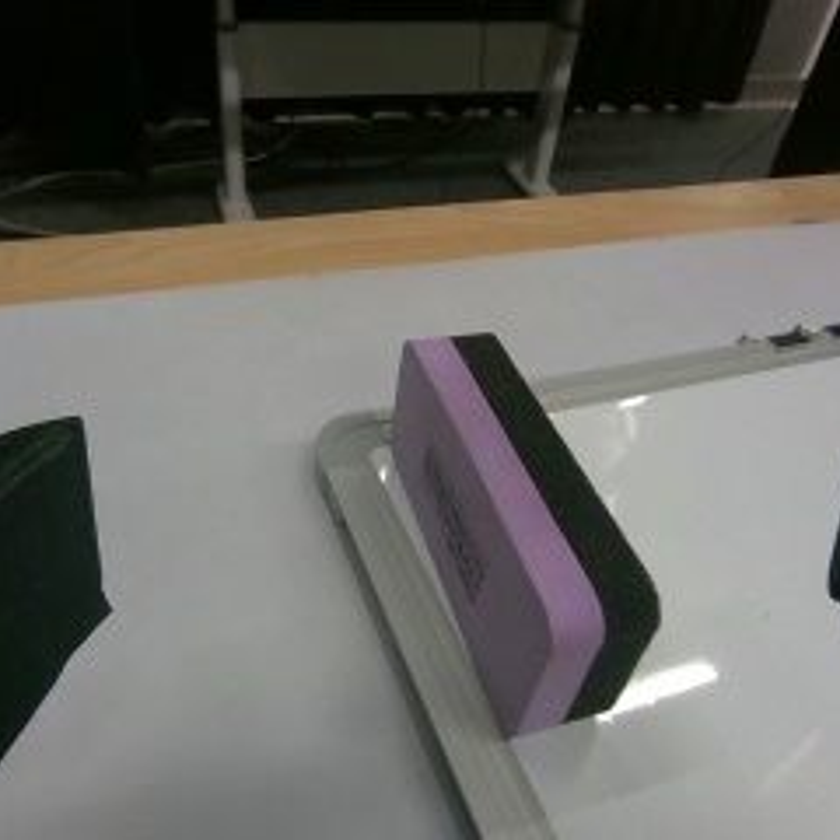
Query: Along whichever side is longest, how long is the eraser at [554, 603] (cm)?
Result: 10.7cm
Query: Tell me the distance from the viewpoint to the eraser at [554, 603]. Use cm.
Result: 16.2cm
